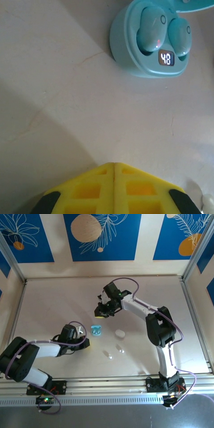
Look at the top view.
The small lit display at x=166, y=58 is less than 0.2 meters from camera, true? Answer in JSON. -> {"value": true}
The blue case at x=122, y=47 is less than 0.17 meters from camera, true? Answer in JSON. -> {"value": true}
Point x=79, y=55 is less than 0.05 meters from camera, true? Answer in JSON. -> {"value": false}
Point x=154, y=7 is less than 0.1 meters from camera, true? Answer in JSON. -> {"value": true}
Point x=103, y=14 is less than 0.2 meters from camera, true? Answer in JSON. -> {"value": true}
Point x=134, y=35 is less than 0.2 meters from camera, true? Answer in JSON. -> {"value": true}
